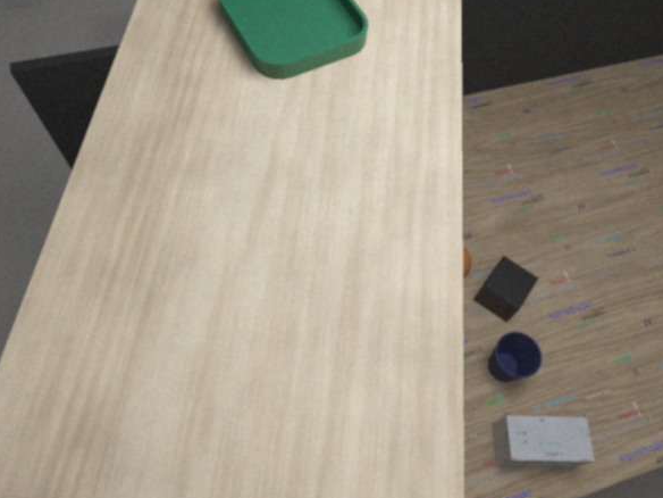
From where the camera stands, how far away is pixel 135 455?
0.283m

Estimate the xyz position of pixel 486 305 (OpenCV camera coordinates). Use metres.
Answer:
(0.277, 0.100, 0.999)

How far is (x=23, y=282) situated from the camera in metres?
1.849

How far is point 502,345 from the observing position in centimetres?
94.3

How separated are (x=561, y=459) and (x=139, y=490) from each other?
729 millimetres

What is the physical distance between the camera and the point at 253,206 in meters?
0.349

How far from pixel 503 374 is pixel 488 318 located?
127mm

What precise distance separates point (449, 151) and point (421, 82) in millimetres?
62

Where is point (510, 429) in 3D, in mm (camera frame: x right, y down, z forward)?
(269, 271, 845)

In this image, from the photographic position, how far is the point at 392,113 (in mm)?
388

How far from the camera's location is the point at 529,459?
2.715ft

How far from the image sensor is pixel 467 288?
102.6cm

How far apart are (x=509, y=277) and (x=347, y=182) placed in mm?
680

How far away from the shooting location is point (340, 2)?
42.9 cm

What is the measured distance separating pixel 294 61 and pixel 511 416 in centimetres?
67.6

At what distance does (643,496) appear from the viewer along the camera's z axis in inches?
65.41

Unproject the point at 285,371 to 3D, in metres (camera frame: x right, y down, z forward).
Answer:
(-0.025, 0.066, 0.305)
